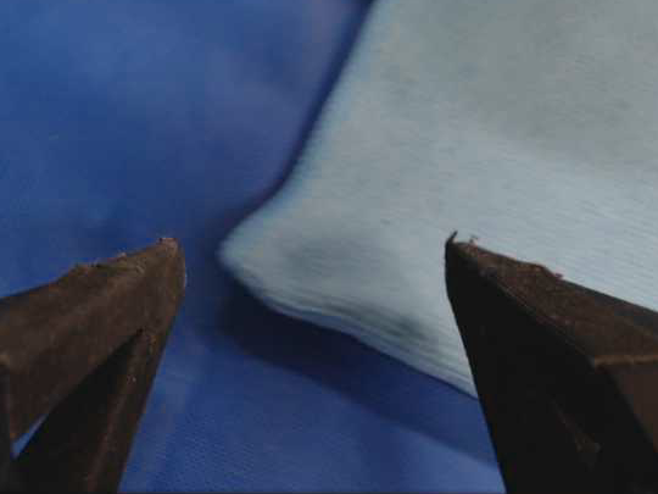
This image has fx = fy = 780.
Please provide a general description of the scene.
A pale, whitish piece of fabric lies on a blue, fabric-like surface, with one of its corners near the middle of the view. Two dark brown gripper fingers with rough edges enter from the lower left and lower right.

From the camera, how far is the spot at (405, 351)? Tell me briefly.
About 7.6 inches from the camera.

What's the depth of the spot at (478, 233) in this frame? Answer in a sentence.
The camera is 8.0 inches from the spot at (478, 233).

the depth at the point at pixel (518, 128)? Tell me briefly.
Maybe 8.4 inches.

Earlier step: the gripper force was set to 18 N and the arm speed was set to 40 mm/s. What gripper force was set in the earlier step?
18 N

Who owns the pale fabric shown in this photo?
The owner of the pale fabric cannot be determined from the photo.

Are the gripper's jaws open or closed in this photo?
The gripper's jaws are open, with a clear gap between them.

How far off is the spot at (452, 104) from whoever took this picture? Tell me briefly.
Close to 8.5 inches.

